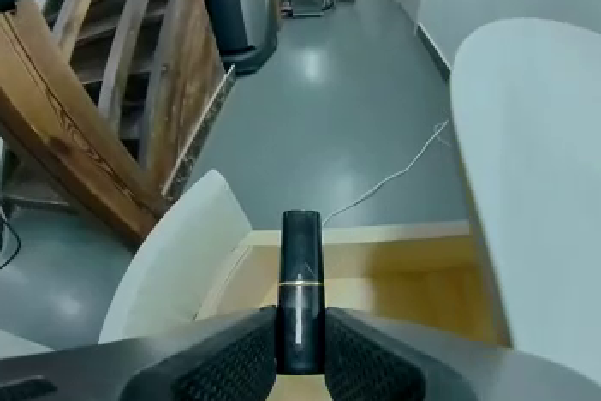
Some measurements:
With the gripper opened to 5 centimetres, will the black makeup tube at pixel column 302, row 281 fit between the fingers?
Yep
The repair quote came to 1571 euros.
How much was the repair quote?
The repair quote was 1571 euros.
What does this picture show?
A gripper holds a glossy black tube with a thin gold band, with a pale yellow box-like object and a grey floor below it.
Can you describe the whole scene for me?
A dark gripper with textured pads holds a shiny black tube upright in the middle of the view. Behind it are a yellowish box-like structure, white curved surfaces on both sides and a thin white cord on a smooth grey floor. Wooden beams that look like part of a staircase stand at the upper left.
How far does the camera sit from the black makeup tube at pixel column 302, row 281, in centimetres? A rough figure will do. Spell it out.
Eleven centimetres
